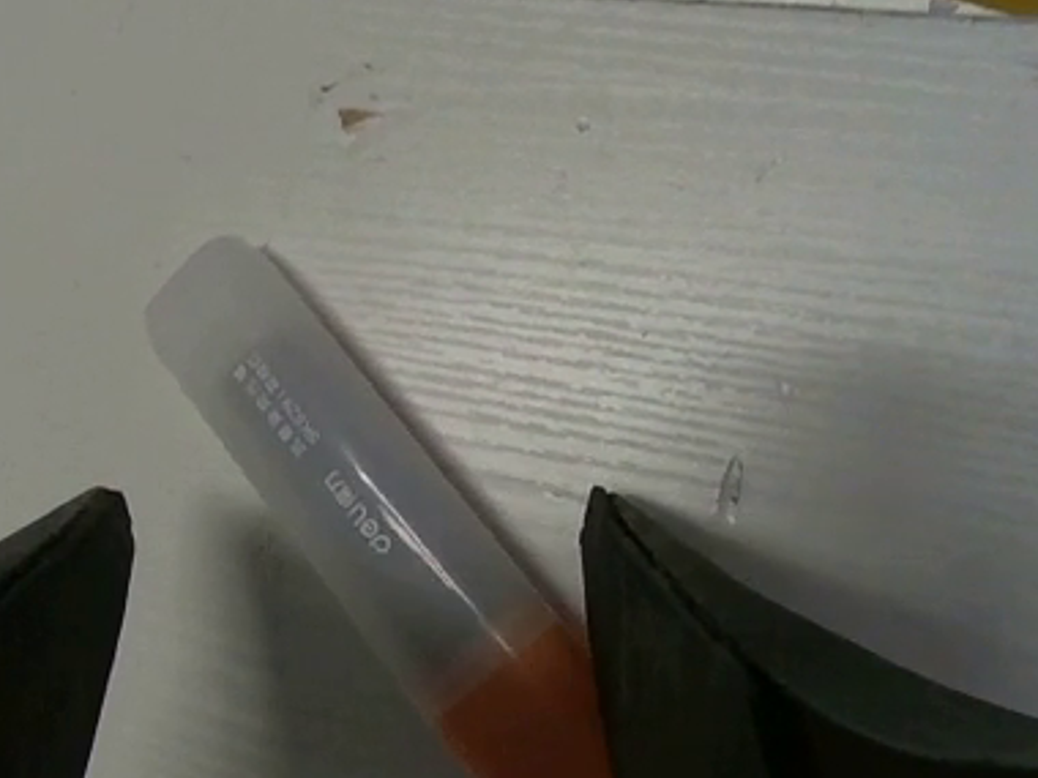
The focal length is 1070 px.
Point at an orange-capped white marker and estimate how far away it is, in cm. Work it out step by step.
Position in the image: (419, 574)
Endpoints: (375, 643), (501, 548)
Size in pixels = √((501 − 375)² + (643 − 548)²) = 158 px
True size ≈ 2.3 cm
Depth = focal length × true size ÷ size in pixels = 1070 × 2.3 ÷ 158 = 15.6 cm
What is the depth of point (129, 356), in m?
0.180
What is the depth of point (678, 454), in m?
0.149
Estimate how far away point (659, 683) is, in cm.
10.8
